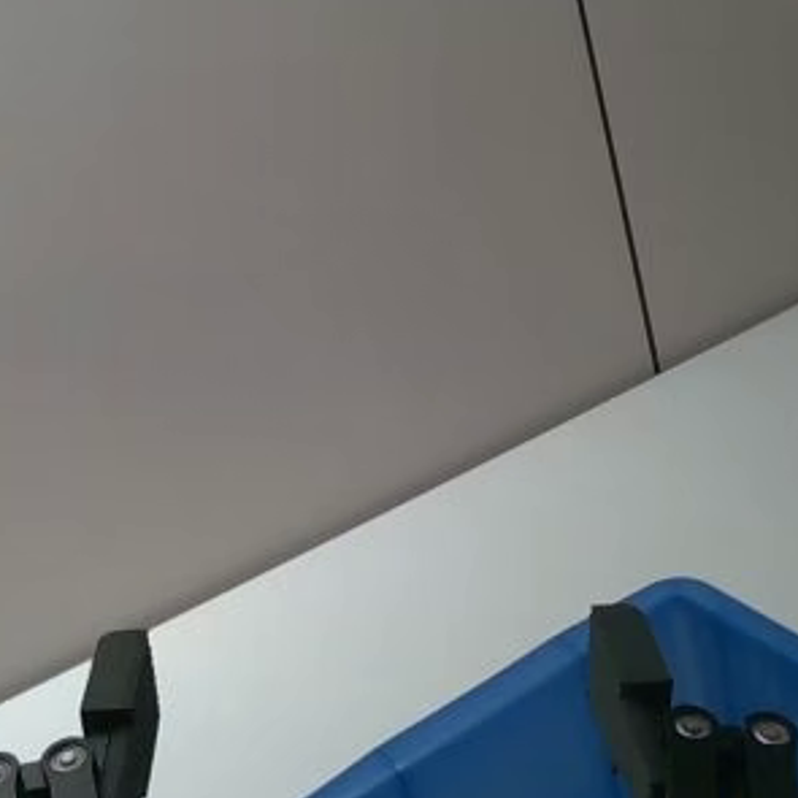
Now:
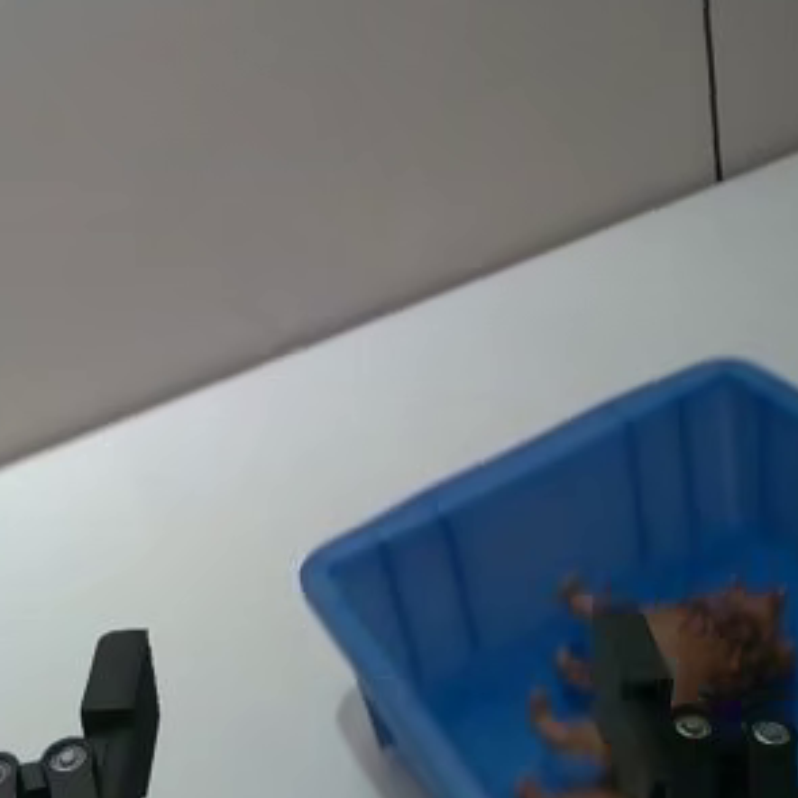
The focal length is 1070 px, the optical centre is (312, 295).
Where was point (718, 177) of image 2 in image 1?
[655, 368]
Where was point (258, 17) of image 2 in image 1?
[189, 251]
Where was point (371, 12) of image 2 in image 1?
[301, 237]
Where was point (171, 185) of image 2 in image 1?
[111, 421]
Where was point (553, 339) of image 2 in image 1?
[508, 552]
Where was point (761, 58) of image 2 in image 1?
[685, 250]
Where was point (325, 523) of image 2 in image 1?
[284, 776]
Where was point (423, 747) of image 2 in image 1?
out of view
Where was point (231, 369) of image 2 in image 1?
[182, 604]
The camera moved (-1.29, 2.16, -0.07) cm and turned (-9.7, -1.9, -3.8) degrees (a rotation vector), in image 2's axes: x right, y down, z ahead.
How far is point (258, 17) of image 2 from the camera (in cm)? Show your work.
Match in image 1: (189, 251)
Lens distortion: small
Corrected for the turn = (189, 251) rotated by (9.7, 1.9, 3.8) degrees = (232, 60)
Shift in y = 60 - 17 = 43 px
Pixels from centre = 60 - 295 = -235 px
Depth = (focal length · move down - pixels from centre · move ahead) / shift = (1070 · 2.16 - (-235) · (-0.07)) / 43 = (2311.2 - 16.45) / 43 = 2294.75 / 43 = 53.4 cm
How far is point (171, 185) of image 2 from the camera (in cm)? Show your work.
Match in image 1: (111, 421)
Lens distortion: small
Corrected for the turn = (111, 421) rotated by (9.7, 1.9, 3.8) degrees = (147, 227)
Shift in y = 227 - 185 = 42 px
Pixels from centre = 227 - 295 = -68 px
Depth = (focal length · move down - pixels from centre · move ahead) / shift = (1070 · 2.16 - (-68) · (-0.07)) / 42 = (2311.2 - 4.76) / 42 = 2306.44 / 42 = 54.9 cm
